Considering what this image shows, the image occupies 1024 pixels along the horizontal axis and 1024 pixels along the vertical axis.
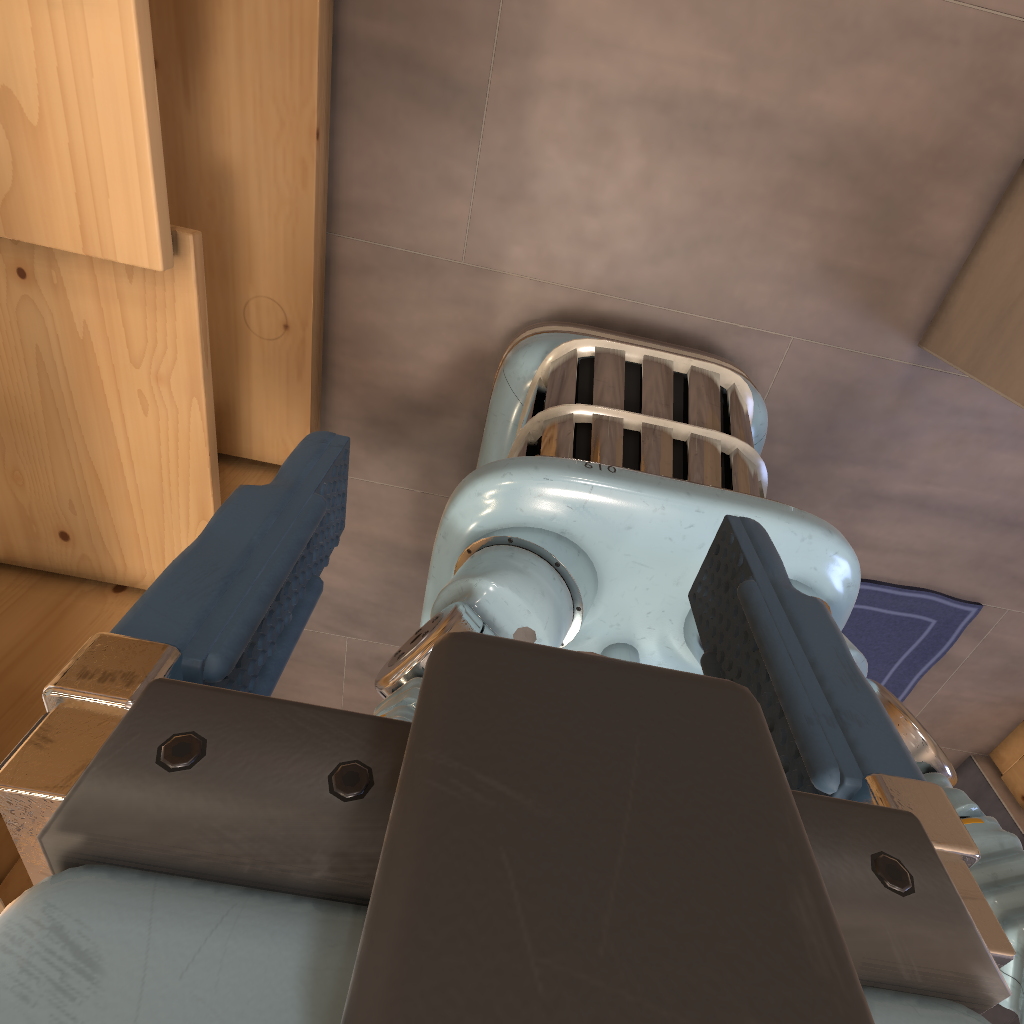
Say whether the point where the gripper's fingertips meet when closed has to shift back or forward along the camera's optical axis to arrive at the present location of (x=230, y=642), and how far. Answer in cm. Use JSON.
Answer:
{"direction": "back", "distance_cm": 6.8}

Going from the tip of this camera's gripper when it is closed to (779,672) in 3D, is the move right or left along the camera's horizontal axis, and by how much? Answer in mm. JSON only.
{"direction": "right", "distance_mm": 44}

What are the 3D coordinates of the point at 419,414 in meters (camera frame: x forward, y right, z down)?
(1.136, -0.174, -0.183)

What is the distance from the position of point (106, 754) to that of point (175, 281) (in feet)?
2.17

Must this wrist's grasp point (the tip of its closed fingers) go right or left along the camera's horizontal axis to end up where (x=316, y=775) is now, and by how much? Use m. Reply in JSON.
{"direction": "left", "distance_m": 0.025}

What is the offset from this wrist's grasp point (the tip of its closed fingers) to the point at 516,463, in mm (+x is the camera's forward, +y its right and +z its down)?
(511, 0, -56)

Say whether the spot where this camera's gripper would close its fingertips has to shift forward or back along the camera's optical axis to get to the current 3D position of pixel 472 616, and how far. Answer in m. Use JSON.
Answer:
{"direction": "forward", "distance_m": 0.399}

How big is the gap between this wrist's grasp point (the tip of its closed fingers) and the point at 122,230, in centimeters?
55.7

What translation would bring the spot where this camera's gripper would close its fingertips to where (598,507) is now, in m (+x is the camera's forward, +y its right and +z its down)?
(0.503, 0.090, -0.007)

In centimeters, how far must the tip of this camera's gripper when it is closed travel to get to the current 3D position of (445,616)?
41.1

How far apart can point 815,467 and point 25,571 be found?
1.28 m

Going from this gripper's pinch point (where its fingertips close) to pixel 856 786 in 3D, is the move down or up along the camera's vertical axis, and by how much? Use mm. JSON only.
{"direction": "down", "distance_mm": 39}

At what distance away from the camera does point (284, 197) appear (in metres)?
0.88

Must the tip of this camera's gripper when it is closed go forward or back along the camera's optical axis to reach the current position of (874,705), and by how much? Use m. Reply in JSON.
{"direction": "back", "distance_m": 0.054}

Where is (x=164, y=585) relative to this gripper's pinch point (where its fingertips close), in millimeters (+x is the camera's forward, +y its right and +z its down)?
(-64, -59, 9)

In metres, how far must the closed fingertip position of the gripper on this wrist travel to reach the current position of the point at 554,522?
0.51

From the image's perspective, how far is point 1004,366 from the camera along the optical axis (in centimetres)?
83.1

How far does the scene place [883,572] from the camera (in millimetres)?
1269

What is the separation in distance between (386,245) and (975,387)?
1032mm

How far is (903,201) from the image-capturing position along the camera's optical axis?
0.91 metres
